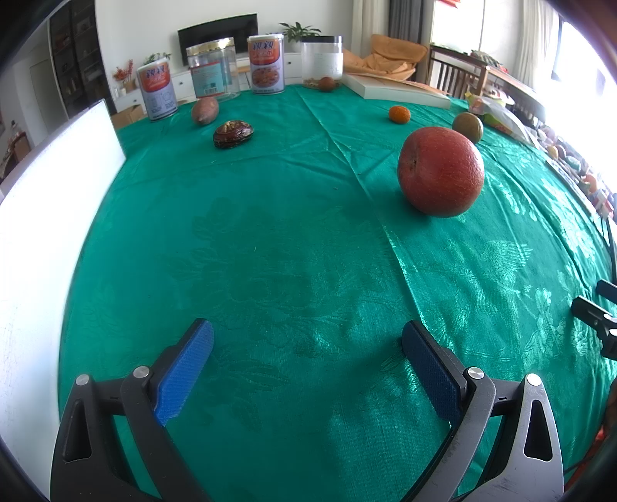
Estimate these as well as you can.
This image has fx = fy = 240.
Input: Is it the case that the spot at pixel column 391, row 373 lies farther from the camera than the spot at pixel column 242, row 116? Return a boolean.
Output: False
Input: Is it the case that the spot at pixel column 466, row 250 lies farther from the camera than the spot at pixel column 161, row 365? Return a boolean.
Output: True
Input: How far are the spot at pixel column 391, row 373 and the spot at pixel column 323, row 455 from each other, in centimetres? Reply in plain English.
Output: The spot at pixel column 391, row 373 and the spot at pixel column 323, row 455 are 5.1cm apart.
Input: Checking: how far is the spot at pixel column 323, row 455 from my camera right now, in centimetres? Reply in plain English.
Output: The spot at pixel column 323, row 455 sits 7.8cm from the camera.
